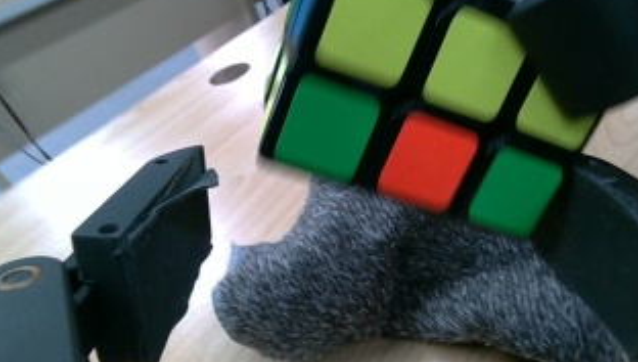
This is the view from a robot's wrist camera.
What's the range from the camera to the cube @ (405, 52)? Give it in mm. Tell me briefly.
About 94 millimetres from the camera.
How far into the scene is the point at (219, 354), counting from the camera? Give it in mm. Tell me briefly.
About 220 millimetres from the camera.
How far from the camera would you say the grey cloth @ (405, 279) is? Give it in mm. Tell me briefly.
Depth: 191 millimetres.
